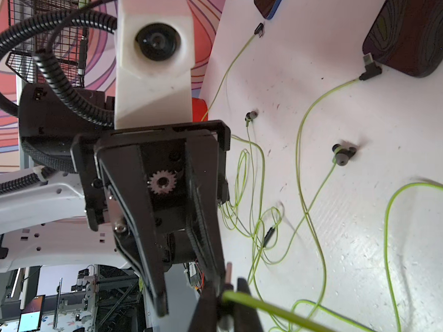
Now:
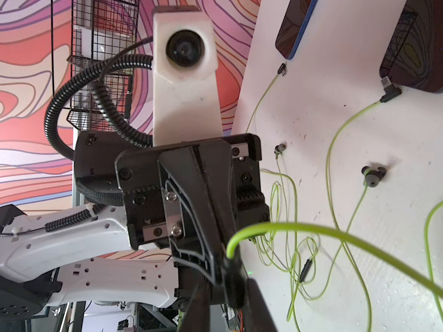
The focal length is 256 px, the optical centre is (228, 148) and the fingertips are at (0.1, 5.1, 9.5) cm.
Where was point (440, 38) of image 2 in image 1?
[429, 19]
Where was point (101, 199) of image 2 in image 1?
[52, 164]
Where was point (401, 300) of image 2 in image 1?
[355, 271]
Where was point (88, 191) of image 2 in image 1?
[37, 153]
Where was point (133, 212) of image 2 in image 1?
[91, 195]
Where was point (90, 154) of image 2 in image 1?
[38, 111]
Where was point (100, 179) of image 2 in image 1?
[51, 140]
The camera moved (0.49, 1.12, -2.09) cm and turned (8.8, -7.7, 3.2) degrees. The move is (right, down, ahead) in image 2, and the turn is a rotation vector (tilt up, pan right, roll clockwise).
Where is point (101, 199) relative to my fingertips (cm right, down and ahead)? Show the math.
In image 1: (52, 164)
Lens distortion: small, but non-square pixels can throw off triangulation
Depth ≈ 25.0 cm
Right of the camera ≈ -12.4 cm
Down from the camera ≈ 4.7 cm
Offset = (right, down, depth) - fingertips = (-12.4, 4.7, 25.0) - (0.1, 5.1, 9.5) = (-12.5, -0.4, 15.5) cm
Is that point where the fingertips would close? no
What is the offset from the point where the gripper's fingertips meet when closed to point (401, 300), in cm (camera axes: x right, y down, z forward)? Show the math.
In image 1: (355, 271)
Lens distortion: small
With the camera's turn undone = (355, 271) rotated by (-8.8, 7.7, -3.2) degrees = (426, 328)
Shift in y = 328 - 300 = 28 px
Pixels from centre = 328 - 148 = 180 px
Depth = (focal length × move down - pixels from centre × move ahead) / shift = (256 × 1.12 - 180 × (-2.09)) / 28 = (286.72 - (-376.2)) / 28 = 662.92 / 28 = 23.7 cm
Right of the camera ≈ 16.2 cm
Down from the camera ≈ 13.2 cm
Offset = (right, down, depth) - fingertips = (16.2, 13.2, 23.7) - (0.1, 5.1, 9.5) = (16.1, 8.1, 14.2) cm
Is that point where the fingertips would close? no
